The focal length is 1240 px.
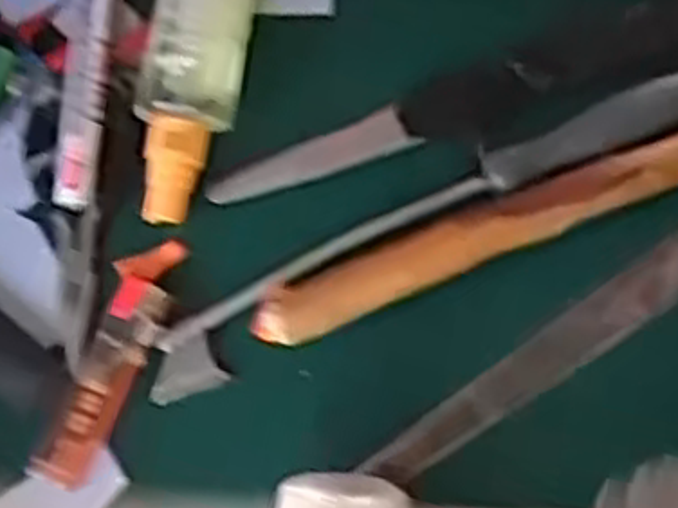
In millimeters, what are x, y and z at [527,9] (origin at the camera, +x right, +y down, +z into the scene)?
(83, -107, 535)

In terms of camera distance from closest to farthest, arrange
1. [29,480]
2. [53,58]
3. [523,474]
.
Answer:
[29,480]
[53,58]
[523,474]

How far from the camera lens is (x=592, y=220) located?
19.52 inches

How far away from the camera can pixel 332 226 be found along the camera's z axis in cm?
52.3

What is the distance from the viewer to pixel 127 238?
1.693 ft

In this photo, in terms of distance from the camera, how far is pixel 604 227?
49.9 centimetres

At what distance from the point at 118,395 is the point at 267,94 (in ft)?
0.46

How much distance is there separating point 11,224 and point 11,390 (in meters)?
0.07

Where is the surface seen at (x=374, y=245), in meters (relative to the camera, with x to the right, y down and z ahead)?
(0.014, -0.003, 0.499)

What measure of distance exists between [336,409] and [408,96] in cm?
13.6

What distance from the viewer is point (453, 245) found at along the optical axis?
1.623 ft

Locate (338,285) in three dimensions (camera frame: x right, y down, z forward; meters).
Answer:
(0.000, 0.012, 0.494)

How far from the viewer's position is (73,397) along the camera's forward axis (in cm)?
50.1

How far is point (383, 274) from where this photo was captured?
19.43 inches

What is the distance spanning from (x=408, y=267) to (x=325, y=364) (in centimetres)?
5.1

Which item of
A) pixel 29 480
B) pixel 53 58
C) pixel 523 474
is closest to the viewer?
pixel 29 480

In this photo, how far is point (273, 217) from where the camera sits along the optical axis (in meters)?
0.52

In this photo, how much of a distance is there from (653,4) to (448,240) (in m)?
0.15

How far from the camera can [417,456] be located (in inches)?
19.28

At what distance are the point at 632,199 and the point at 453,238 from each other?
0.244ft

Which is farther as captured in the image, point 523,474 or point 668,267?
point 523,474

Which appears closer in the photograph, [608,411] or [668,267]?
[668,267]

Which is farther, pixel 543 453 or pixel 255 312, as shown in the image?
pixel 543 453
